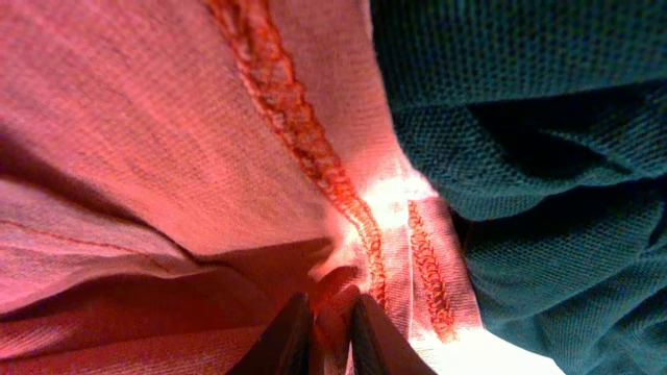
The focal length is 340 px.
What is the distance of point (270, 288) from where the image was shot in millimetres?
91

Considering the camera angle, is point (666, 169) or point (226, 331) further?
point (226, 331)

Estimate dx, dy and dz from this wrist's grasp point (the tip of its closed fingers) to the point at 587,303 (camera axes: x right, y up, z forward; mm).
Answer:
(77, 0, 5)

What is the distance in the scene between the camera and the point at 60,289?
0.075 meters

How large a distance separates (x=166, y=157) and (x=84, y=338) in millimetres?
58

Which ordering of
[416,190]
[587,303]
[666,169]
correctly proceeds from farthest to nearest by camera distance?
1. [587,303]
2. [416,190]
3. [666,169]

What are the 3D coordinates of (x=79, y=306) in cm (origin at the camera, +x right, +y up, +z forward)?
(-6.0, -2.9, 8.0)

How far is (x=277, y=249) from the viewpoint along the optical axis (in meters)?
0.083

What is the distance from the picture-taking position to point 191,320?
0.089 m

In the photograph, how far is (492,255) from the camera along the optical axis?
2.88 inches

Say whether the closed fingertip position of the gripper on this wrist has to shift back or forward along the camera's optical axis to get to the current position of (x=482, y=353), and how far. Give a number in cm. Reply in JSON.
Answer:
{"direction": "forward", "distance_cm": 5.6}

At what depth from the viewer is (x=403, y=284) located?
93 millimetres

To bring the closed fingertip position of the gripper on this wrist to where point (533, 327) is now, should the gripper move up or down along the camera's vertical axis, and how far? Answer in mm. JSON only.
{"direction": "down", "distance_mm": 19}

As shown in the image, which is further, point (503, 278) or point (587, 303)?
point (587, 303)

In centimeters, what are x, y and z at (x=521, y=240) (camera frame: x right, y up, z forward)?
(3.9, -1.1, 6.9)

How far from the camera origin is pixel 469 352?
0.149 metres

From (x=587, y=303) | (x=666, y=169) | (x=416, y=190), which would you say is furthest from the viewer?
(x=587, y=303)

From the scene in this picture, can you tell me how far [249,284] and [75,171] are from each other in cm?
5.0

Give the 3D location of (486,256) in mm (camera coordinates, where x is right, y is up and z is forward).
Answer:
(34, -15, 74)

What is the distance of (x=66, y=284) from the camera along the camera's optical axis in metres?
0.074

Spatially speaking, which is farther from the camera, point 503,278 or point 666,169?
point 503,278

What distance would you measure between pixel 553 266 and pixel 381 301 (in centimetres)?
4.4

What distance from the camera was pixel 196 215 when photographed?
0.068m

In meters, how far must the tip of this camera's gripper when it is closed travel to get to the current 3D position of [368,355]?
0.024

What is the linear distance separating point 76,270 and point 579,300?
134 mm

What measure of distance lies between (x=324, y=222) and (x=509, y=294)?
1.93 inches
